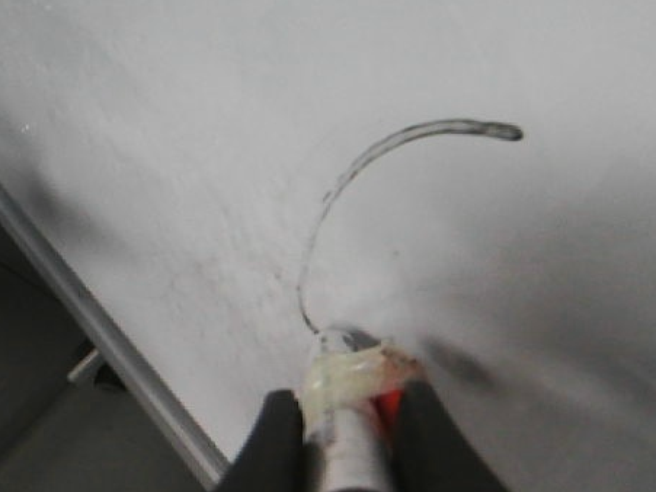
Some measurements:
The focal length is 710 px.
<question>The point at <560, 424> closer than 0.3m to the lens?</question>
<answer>yes</answer>
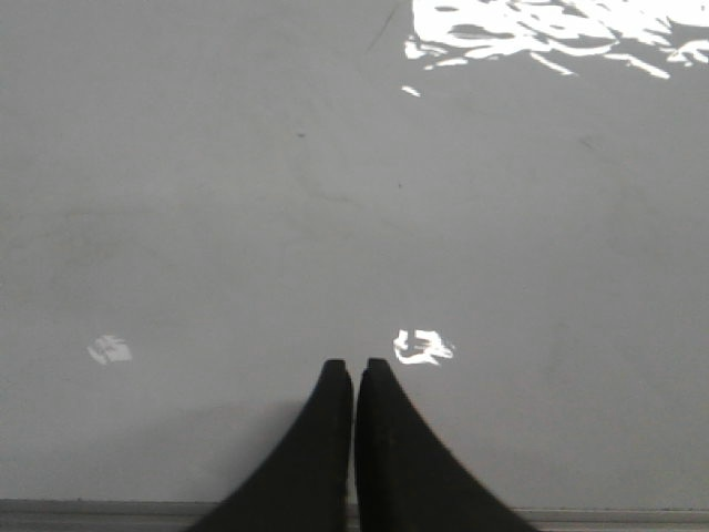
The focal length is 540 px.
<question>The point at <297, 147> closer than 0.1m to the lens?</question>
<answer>no</answer>
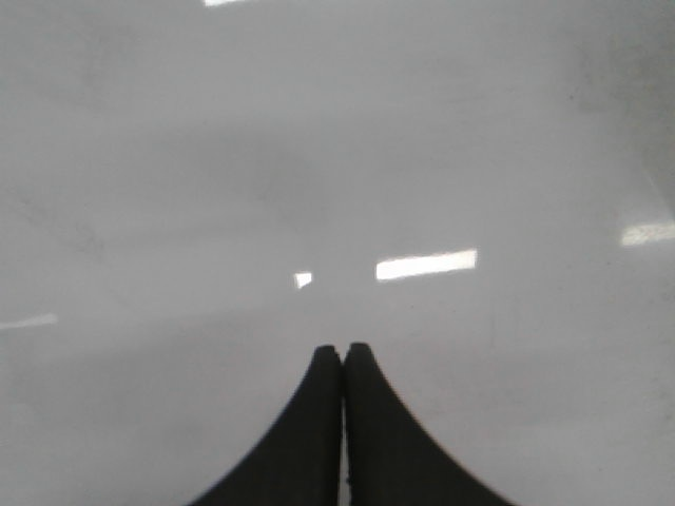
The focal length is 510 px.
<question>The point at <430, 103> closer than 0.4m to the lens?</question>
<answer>yes</answer>
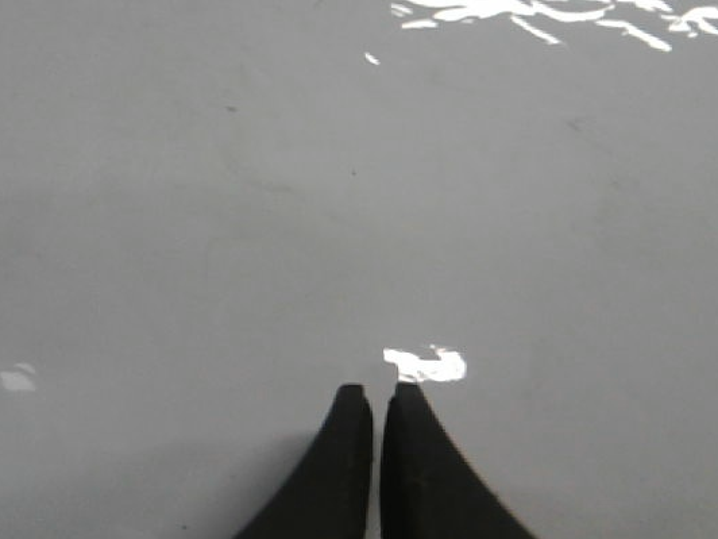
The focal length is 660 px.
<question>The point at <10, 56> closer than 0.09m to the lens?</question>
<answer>no</answer>
